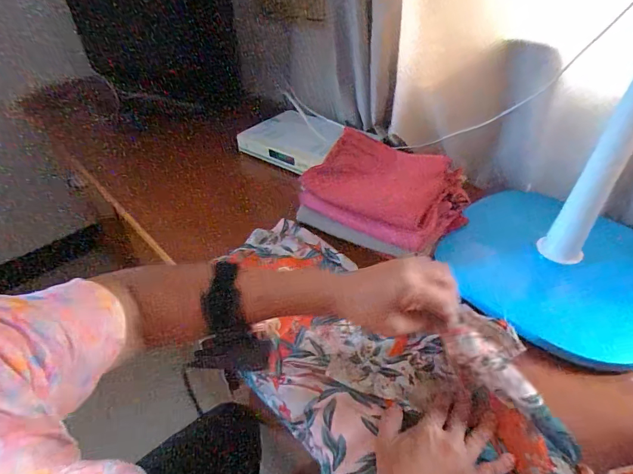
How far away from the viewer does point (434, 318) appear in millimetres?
334

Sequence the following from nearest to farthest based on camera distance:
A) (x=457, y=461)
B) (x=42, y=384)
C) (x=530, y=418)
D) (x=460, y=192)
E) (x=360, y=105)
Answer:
(x=42, y=384) < (x=457, y=461) < (x=530, y=418) < (x=460, y=192) < (x=360, y=105)

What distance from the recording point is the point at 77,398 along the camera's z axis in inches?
11.63

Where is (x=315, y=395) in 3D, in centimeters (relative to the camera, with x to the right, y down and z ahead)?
(-0.2, 18.0, 42.9)

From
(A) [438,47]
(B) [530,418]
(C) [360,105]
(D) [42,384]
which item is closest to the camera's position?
(D) [42,384]

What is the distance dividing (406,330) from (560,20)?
0.54 meters

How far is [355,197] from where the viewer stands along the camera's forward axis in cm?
61.7

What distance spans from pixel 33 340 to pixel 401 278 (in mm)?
277

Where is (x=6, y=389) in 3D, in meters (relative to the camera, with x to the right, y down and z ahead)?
(-0.191, 0.094, 0.232)

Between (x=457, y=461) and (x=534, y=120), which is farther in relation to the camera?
(x=534, y=120)

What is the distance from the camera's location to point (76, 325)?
11.06 inches

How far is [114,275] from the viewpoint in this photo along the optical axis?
1.166 ft

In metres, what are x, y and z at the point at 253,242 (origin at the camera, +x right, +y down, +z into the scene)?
(-0.104, 0.008, 0.628)

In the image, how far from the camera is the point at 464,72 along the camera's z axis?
2.185ft

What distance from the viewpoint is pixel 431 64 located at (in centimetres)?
66.6

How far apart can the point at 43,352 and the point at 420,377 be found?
1.186ft

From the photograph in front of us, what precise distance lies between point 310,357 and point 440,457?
0.580ft

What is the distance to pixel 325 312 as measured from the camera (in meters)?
0.35

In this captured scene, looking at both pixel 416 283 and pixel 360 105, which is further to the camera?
pixel 360 105

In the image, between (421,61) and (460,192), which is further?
(421,61)

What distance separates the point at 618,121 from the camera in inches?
16.88

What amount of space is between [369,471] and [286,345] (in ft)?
0.55

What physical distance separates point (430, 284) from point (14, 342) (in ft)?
1.01
